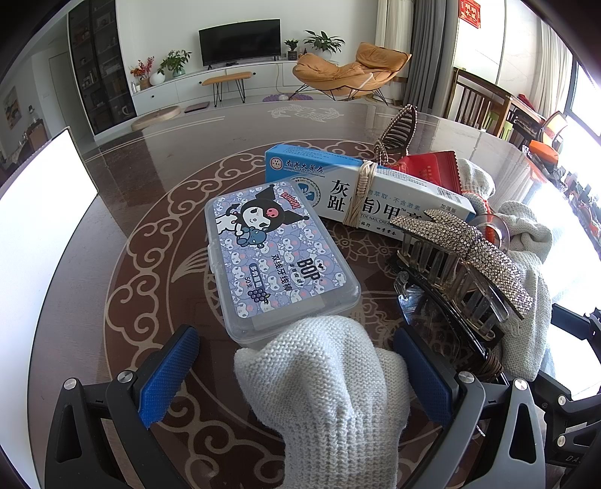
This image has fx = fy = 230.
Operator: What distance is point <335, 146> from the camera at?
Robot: 24.4cm
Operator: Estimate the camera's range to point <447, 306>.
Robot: 10.4cm
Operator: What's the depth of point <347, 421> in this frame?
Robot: 6.3cm
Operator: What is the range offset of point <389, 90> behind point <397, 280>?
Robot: 188.6cm
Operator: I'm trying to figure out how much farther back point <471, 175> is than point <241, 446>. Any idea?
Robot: 6.4cm
